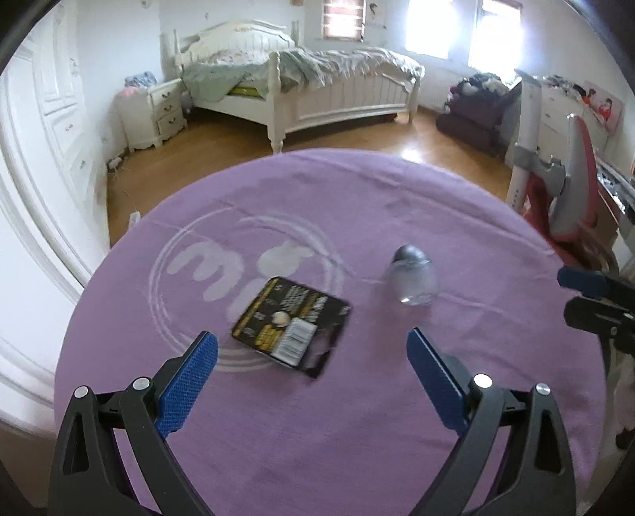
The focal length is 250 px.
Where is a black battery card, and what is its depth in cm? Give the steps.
Location: (292, 323)
Opposite edges: (251, 303), (336, 343)
Apparent span = sqrt((336 - 251)^2 + (343 - 303)^2) = 94 px
Physical span ≈ 6.3 cm
Distance = focal length * physical span / apparent span = 250 * 6.3 / 94 = 16.8 cm
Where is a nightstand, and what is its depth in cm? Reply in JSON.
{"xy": [151, 115], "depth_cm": 157.7}
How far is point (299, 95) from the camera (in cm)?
129.3
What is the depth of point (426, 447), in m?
0.11
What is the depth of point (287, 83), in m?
1.18
